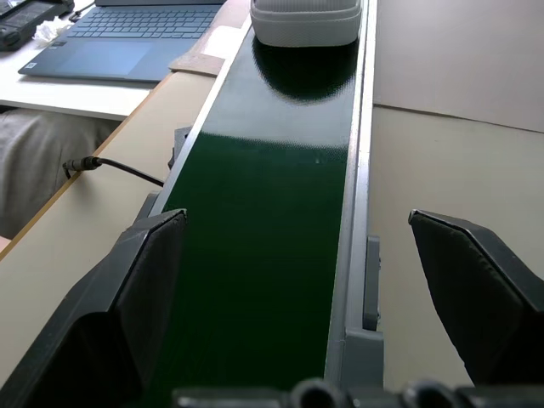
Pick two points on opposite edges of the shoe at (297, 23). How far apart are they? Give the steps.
Real span ≈ 6.6 cm
Endpoints: (252, 23), (358, 23)
Span in pixels = 358 - 252 = 106 px
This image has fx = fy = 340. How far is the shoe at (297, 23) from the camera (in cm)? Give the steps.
Depth = focal length · real span / span in pixels = 340 · 6.6 / 106 = 21.2 cm
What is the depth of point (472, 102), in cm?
26.9
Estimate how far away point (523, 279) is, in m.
0.06
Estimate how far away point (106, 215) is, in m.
0.23
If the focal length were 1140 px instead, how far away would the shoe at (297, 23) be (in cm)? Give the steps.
Depth = focal length · real span / span in pixels = 1140 · 6.6 / 106 = 71.0 cm
